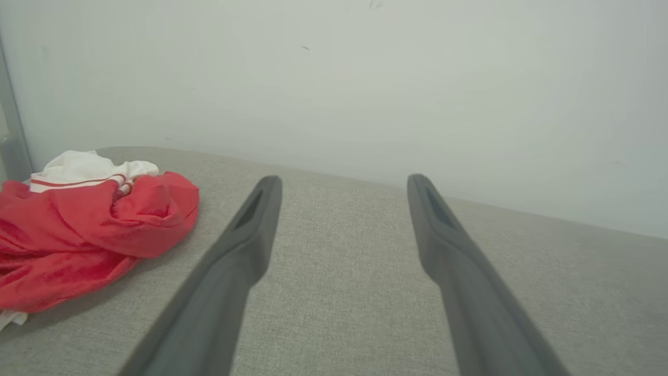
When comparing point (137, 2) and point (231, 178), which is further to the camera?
point (137, 2)

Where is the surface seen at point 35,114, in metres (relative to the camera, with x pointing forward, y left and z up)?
(0.683, 0.640, 0.157)

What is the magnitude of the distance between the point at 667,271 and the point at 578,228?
11.9 cm

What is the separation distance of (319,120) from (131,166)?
0.354 metres

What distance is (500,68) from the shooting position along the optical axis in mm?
531

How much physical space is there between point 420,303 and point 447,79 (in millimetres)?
418

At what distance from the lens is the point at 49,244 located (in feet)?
0.796

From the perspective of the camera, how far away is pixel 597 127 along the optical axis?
1.838 ft

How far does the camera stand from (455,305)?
0.069 metres

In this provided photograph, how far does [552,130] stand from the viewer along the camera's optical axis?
0.573m

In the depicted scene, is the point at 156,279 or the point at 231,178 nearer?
the point at 156,279

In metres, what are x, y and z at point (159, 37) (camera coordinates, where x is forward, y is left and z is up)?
(0.572, 0.319, 0.275)

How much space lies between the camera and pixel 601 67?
1.669 ft

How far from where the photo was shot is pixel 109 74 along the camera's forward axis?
0.618m

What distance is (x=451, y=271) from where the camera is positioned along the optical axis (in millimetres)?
71

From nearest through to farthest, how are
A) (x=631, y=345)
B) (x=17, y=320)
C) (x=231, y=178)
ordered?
(x=17, y=320) < (x=631, y=345) < (x=231, y=178)

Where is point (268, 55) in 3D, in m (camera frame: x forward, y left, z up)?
(0.567, 0.120, 0.241)

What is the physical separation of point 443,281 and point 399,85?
1.781ft

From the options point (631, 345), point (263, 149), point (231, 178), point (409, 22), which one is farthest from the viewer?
point (263, 149)

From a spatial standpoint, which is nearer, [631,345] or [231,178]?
[631,345]

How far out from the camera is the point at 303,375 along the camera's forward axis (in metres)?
0.229

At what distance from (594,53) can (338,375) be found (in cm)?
64.2

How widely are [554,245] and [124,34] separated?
0.787 metres
